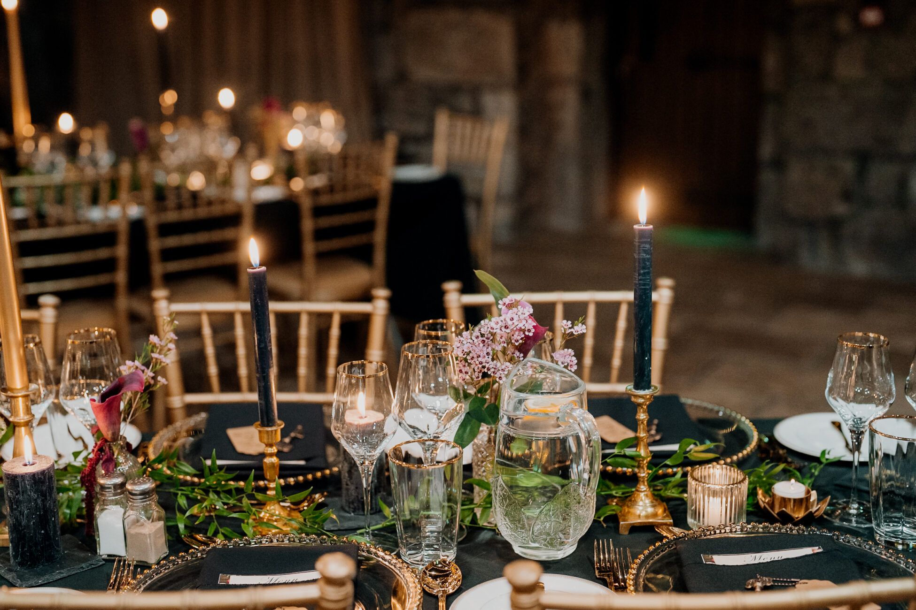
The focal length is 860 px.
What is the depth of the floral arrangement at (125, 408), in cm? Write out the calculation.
Endpoints: (177, 321), (85, 513)
True span ≈ 24.5 cm
Span in the image = √((177 - 85)² + (513 - 321)²) = 213 px
Distance from the camera = focal length · true span / span in the image = 860 · 24.5 / 213 = 98.9 cm
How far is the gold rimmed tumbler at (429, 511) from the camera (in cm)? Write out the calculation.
Endpoints: (421, 439), (435, 560)
True span ≈ 12.5 cm
Span in the image = √((435 - 421)² + (560 - 439)²) = 122 px
Distance from the camera = focal length · true span / span in the image = 860 · 12.5 / 122 = 88.1 cm
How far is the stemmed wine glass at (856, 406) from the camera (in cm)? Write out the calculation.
Endpoints: (860, 332), (858, 526)
True span ≈ 23.7 cm
Span in the image = √((860 - 858)² + (526 - 332)²) = 194 px
Distance from the camera = focal length · true span / span in the image = 860 · 23.7 / 194 = 105.1 cm
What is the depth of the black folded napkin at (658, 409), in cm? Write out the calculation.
Endpoints: (588, 399), (705, 440)
True span ≈ 18.5 cm
Span in the image = √((705 - 588)² + (440 - 399)²) = 124 px
Distance from the camera = focal length · true span / span in the image = 860 · 18.5 / 124 = 128.3 cm
